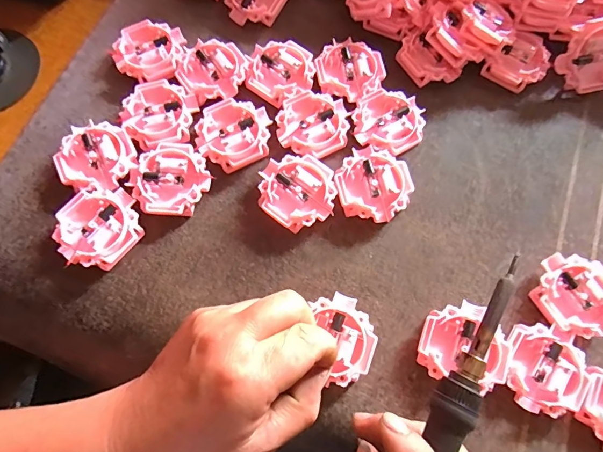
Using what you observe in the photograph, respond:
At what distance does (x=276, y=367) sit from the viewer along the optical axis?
0.632ft

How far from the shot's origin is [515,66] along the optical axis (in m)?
0.318

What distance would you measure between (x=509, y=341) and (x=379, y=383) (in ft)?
0.287

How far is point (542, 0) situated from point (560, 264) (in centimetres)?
19.9

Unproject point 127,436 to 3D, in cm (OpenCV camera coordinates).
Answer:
(-8.7, 10.5, 19.8)

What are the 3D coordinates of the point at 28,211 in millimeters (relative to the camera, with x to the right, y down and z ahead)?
(-192, -10, 280)

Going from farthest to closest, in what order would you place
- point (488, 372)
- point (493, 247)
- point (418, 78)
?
point (418, 78) > point (493, 247) > point (488, 372)

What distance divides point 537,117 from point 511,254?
0.397 ft

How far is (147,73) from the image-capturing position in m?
0.305

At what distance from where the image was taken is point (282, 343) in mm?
201

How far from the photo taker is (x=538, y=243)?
28.7 cm

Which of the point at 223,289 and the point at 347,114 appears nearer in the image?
the point at 223,289

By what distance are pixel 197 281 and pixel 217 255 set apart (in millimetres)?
22

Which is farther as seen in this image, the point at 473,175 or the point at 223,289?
the point at 473,175

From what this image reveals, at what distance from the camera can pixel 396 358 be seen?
0.852 feet

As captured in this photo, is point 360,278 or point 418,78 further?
point 418,78

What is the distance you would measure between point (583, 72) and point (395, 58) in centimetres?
14.9

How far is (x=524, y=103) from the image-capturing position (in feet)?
1.061

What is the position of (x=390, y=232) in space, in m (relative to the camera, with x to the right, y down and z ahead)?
(0.064, 0.005, 0.284)

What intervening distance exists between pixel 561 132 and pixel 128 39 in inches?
13.84

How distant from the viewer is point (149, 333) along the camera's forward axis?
0.260m

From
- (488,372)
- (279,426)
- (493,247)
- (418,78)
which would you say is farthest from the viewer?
(418,78)

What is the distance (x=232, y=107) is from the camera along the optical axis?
296 millimetres
